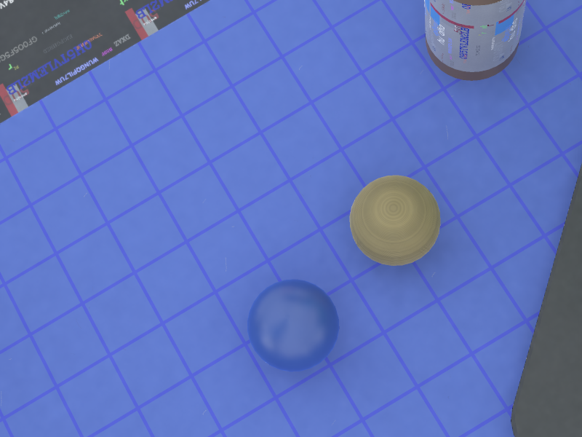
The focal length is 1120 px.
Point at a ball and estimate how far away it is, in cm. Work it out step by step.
Position in the image: (293, 325)
Edges: (247, 325), (338, 325)
Span in the image = 338 - 247 = 91 px
Real span ≈ 5.5 cm
Distance = focal length · real span / span in the image = 1120 · 5.5 / 91 = 67.7 cm
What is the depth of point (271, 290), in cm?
67.9
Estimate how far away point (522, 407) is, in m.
0.679
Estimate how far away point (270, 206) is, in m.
0.744
